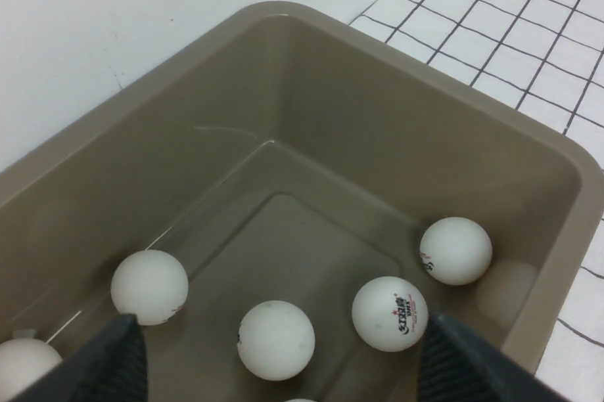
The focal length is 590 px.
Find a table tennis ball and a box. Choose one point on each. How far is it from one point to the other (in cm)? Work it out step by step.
Table tennis ball: pixel (276, 339), depth ≈ 28.9 cm
Box: pixel (273, 162), depth ≈ 40.9 cm
Difference in the image plane ≈ 9.6 cm
Depth difference = 40.9 − 28.9 = 12.0 cm
Distance = √(difference in the image plane² + depth difference²) = √(9.6² + 12.0²) = 15.4 cm
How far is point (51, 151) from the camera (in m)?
0.271
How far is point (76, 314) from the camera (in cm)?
32.5
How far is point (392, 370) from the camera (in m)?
0.324
